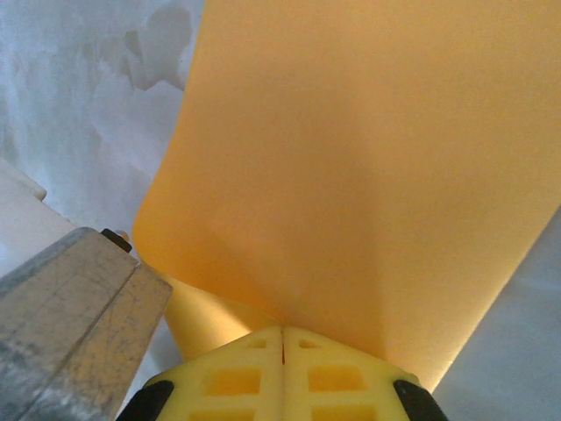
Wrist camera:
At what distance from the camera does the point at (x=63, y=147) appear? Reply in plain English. Depth: 17.6 cm.
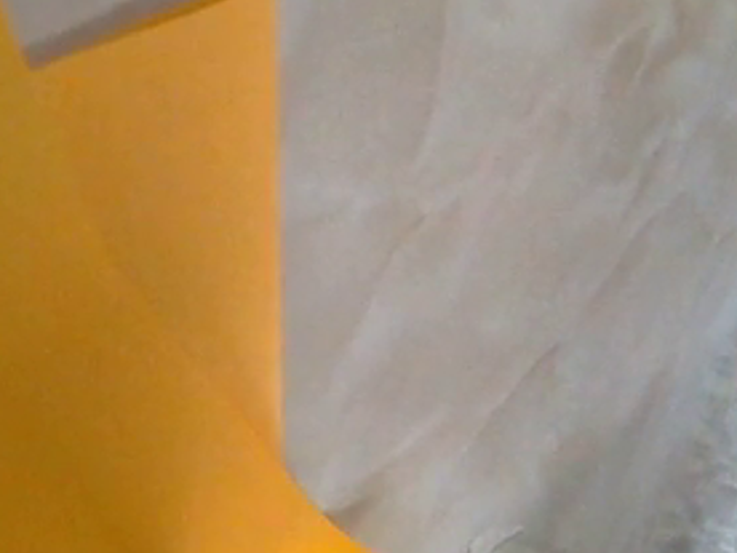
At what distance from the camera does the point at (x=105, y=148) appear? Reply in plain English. Depth: 6.4 cm.
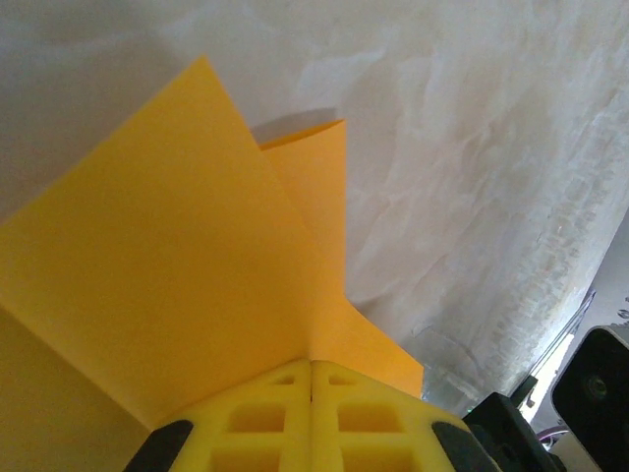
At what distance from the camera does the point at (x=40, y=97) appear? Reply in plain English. Depth: 4.1 cm.
